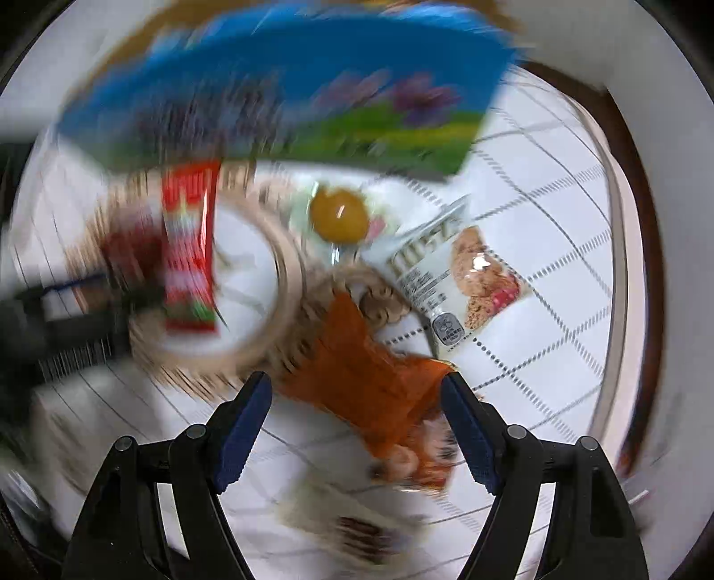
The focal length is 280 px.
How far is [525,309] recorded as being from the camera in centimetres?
16.4

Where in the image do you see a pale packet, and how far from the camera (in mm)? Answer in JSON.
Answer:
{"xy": [348, 527], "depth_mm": 177}

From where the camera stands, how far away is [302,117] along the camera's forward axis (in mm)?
130

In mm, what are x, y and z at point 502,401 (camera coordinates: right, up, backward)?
(105, -70, -166)

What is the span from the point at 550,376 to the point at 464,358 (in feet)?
0.243

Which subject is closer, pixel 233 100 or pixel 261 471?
pixel 233 100

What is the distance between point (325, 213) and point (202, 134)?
0.107 m

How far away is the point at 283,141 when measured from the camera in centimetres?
15.4

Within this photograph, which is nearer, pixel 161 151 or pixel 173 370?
pixel 161 151

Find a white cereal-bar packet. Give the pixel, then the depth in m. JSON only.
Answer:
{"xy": [460, 277], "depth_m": 0.169}

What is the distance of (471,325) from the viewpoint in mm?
169

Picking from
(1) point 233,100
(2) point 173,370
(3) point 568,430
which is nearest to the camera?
(1) point 233,100

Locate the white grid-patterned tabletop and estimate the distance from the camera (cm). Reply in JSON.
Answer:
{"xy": [558, 268], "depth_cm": 16.0}

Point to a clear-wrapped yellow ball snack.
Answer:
[339,214]

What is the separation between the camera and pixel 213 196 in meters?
0.179

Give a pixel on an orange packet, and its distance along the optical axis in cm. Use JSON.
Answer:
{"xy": [366, 370], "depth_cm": 17.3}

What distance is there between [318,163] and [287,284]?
87 mm

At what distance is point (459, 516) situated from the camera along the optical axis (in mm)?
163

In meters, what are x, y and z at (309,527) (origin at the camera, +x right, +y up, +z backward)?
(-0.039, -0.199, -0.182)

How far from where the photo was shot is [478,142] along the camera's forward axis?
0.165 metres

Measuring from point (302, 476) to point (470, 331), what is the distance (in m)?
0.168

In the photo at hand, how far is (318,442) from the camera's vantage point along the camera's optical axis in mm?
186
